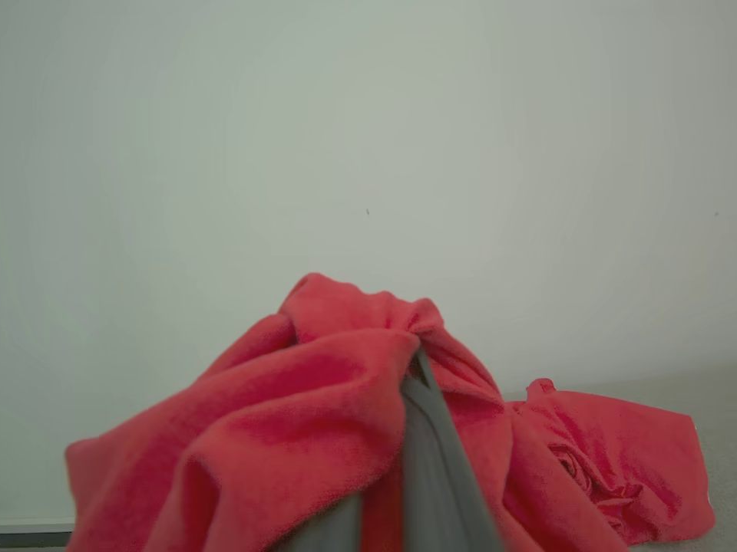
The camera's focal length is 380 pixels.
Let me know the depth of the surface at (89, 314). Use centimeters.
About 61.7 centimeters from the camera.
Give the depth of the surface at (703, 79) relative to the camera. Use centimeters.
Roughly 51.3 centimeters.
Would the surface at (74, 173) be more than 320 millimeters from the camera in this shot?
Yep
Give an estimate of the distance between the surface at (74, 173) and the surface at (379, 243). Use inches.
About 18.2 inches, straight-line.
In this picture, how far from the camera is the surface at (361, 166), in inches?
22.1 inches.
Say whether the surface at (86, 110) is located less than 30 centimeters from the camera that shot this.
Nope
